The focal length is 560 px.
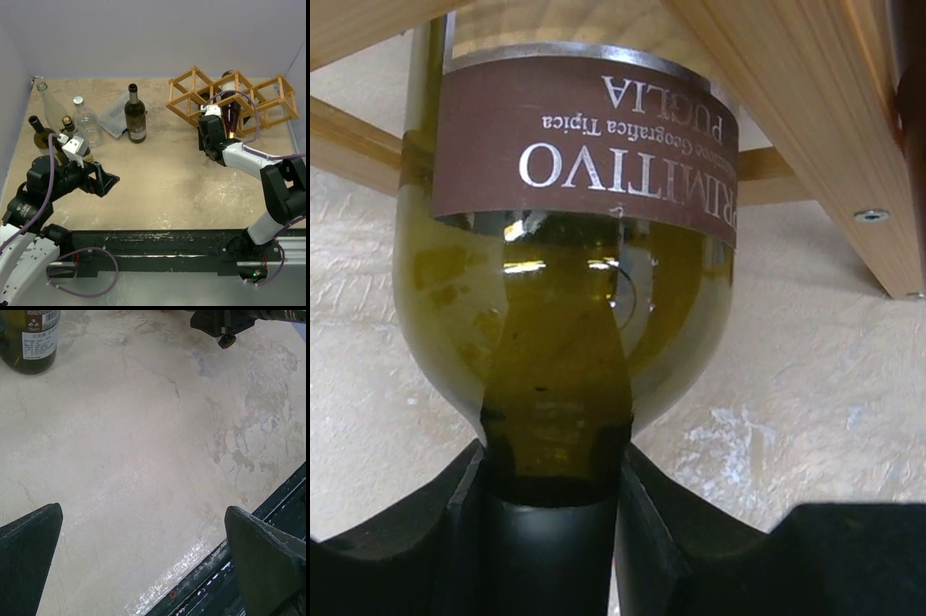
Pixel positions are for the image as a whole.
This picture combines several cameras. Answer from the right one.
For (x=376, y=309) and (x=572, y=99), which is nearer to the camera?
(x=572, y=99)

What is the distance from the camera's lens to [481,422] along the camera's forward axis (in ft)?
0.35

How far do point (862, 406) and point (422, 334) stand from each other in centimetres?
19.1

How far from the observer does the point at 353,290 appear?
7.44 inches

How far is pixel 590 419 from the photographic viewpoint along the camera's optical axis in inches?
4.12

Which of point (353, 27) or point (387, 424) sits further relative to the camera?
point (387, 424)

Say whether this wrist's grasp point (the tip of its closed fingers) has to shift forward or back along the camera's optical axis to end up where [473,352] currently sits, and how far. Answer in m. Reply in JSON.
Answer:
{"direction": "back", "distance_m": 0.046}

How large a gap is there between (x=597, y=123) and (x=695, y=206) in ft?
0.08

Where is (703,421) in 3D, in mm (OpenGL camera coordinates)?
(32, -43, -216)

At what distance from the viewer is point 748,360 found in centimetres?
22.4

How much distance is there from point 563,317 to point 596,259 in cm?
1.2

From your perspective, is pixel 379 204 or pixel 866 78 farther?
pixel 379 204

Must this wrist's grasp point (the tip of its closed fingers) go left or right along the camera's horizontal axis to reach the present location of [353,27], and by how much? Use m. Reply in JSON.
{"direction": "left", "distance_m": 0.025}

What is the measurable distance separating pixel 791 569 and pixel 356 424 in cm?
18.1

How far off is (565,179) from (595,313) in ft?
0.08

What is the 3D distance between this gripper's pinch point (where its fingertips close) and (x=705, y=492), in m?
0.09

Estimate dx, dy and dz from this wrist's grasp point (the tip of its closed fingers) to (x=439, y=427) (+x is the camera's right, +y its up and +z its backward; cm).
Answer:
(-4.5, -0.5, -4.6)

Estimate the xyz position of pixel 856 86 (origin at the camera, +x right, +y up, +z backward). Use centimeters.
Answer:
(3.4, 3.2, -8.6)

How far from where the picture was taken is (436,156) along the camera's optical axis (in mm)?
95

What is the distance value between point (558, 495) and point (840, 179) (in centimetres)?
8.5

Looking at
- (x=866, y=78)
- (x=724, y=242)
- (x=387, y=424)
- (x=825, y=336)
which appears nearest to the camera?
(x=866, y=78)

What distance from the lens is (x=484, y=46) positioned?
90mm

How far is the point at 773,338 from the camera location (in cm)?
22.8

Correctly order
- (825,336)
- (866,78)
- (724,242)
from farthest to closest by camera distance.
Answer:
(825,336), (724,242), (866,78)

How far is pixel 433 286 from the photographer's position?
98 millimetres

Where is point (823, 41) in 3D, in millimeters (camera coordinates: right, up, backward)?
(27, 35, -76)

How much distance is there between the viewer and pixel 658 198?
9.6 cm
